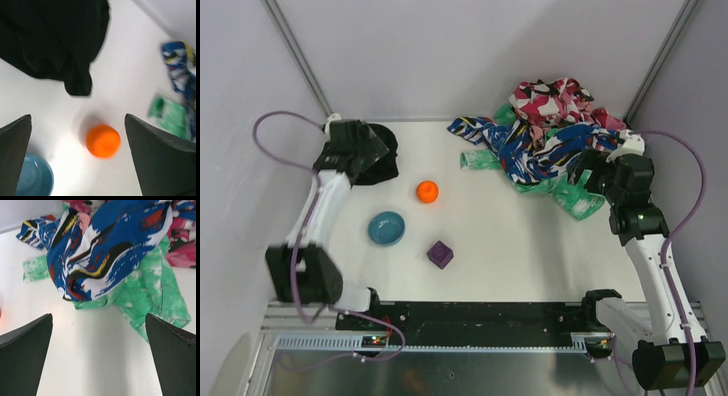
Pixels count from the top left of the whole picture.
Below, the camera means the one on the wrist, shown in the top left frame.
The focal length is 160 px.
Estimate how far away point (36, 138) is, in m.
0.33
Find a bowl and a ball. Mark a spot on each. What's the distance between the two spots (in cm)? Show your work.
Bowl: pixel (35, 179), depth ≈ 32.4 cm
Ball: pixel (103, 141), depth ≈ 32.0 cm
Gap across the image ≈ 16.0 cm
Depth gap = 32.4 - 32.0 = 0.4 cm
Straight-line distance = sqrt(gap across the image^2 + depth gap^2) = sqrt(16.0^2 + 0.4^2) = 16.0 cm
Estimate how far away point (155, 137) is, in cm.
8.8
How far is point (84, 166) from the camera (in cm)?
36.5
